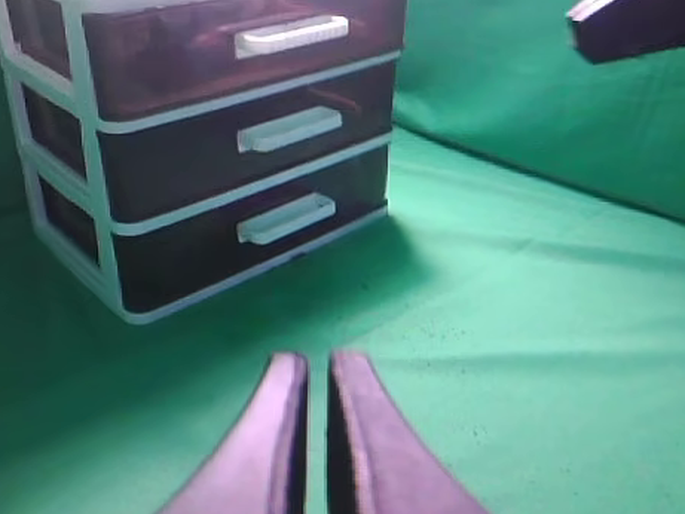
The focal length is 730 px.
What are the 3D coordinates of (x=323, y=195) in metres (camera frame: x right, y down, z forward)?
(-0.020, -0.064, 0.759)

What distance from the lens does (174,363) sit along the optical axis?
2.036 ft

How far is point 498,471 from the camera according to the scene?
1.764 ft

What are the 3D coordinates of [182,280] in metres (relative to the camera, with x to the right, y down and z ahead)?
(-0.150, 0.021, 0.677)

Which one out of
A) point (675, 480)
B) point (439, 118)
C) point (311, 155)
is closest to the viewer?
point (675, 480)

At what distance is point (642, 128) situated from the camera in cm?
83.1

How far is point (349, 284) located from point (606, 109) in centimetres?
37.5

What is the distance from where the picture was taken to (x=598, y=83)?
846 mm

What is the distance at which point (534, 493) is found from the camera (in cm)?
52.3

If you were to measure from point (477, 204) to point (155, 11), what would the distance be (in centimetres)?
47.5

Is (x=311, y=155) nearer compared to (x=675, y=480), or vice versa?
(x=675, y=480)

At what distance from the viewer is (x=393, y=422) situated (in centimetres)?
9.6

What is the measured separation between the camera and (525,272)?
75.9cm

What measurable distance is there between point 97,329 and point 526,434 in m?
0.376

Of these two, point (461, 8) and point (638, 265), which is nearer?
point (638, 265)

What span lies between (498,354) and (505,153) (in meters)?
0.398

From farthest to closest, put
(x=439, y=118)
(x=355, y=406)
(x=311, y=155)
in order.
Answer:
1. (x=439, y=118)
2. (x=311, y=155)
3. (x=355, y=406)

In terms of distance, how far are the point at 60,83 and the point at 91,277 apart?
0.640 ft

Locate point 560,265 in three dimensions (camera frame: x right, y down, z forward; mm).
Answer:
(226, 8, 775)

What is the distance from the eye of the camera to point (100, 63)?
0.535 metres

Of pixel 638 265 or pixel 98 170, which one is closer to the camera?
pixel 98 170

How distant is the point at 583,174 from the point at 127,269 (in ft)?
1.844

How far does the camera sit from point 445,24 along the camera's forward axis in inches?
37.90
